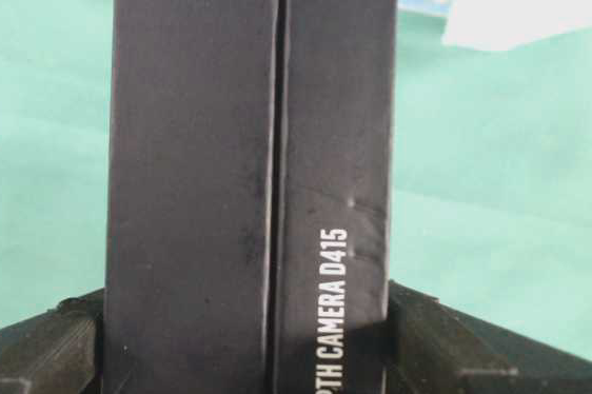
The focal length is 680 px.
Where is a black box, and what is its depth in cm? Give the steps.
Position in the image: (188, 234)
Edges: (108, 243), (268, 247)
Apparent span = √((268 - 108)² + (247 - 243)²) = 160 px
Actual span ≈ 2.4 cm
Depth = focal length × actual span / apparent span = 680 × 2.4 / 160 = 10.2 cm
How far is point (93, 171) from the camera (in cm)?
44.4
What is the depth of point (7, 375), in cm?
9.1
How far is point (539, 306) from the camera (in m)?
0.447
